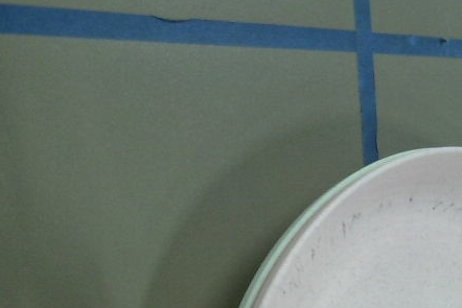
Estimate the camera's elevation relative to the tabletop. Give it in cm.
18 centimetres
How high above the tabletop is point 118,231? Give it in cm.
0 centimetres
